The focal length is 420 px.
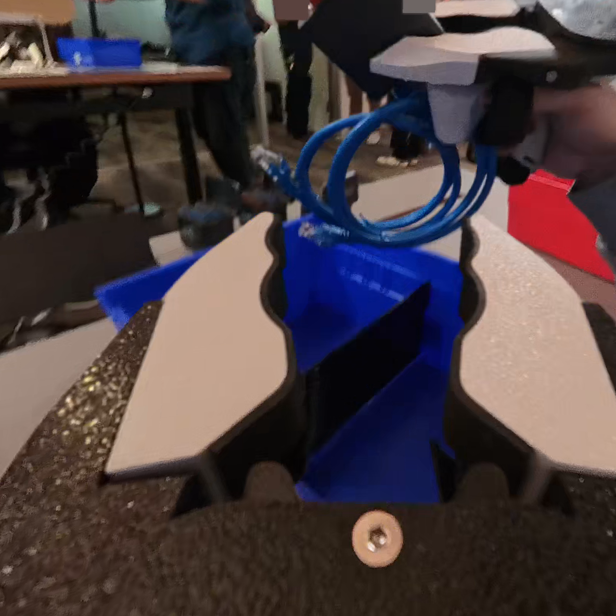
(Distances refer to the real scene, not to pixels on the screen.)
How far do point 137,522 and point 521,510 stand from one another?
0.161 feet

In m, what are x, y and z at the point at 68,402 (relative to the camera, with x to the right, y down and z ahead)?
(-0.038, 0.014, 0.080)

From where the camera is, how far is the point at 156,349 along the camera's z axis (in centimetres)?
8.6

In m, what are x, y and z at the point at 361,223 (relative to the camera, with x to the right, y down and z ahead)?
(0.039, -0.061, 0.278)

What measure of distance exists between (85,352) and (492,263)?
417mm

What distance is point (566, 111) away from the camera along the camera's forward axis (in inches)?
8.21

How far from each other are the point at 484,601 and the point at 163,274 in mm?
325

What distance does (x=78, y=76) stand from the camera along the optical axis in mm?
1365

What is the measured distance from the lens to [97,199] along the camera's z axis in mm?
2692

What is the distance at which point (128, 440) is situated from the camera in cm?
7.3

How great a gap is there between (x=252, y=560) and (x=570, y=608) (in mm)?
35

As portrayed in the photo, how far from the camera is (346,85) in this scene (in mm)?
4232

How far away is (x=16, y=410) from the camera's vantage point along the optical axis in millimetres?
378

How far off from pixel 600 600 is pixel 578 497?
14 millimetres

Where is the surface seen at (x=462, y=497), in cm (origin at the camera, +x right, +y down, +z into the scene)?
(2.2, 2.5, 5.9)

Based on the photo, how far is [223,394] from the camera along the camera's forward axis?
7.7cm

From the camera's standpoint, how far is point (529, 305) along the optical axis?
0.276 feet
